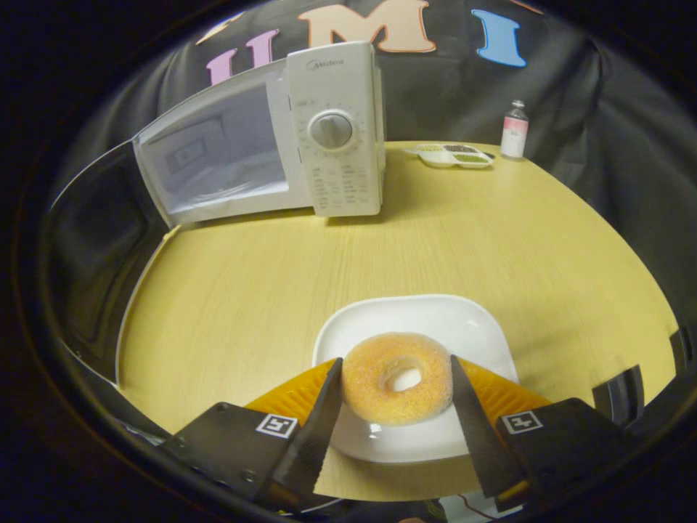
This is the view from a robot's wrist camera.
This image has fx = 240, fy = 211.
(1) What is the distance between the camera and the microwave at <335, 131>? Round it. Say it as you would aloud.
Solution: Nineteen centimetres
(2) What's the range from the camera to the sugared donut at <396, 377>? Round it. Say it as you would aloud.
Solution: Twelve centimetres
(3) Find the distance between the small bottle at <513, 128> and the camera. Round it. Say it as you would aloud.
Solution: Thirty-five centimetres
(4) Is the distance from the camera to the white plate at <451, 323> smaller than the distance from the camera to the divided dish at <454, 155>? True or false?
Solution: True
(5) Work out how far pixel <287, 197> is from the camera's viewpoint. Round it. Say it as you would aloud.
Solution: Thirty-two centimetres
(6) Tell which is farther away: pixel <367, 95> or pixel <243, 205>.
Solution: Pixel <243, 205>
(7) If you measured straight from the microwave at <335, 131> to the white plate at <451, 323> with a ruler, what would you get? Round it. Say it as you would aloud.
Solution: Twenty-two centimetres
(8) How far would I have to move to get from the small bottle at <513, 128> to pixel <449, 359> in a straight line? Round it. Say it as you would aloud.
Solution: Fifty-seven centimetres
